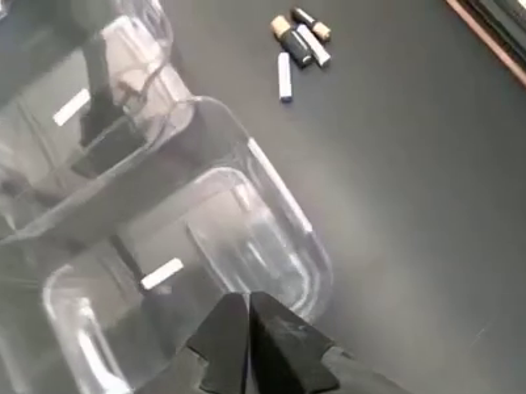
**Question:** The gripper tips — how far from the black-and-copper battery at <289, 37>?
1) 575 millimeters 2) 968 millimeters 3) 341 millimeters
**Answer:** 3

**Question:** If you want to line up with the white blue-tipped battery at <285, 80>, is it a left or a right move?
1) left 2) right
**Answer:** 2

**Question:** which way in the cam pic up or down so the jaws face the white blue-tipped battery at <285, 80>
1) down 2) up
**Answer:** 2

**Question:** What distance is the white blue-tipped battery at <285, 80> from the camera at?
1) 641 millimeters 2) 1097 millimeters 3) 375 millimeters 4) 219 millimeters
**Answer:** 3

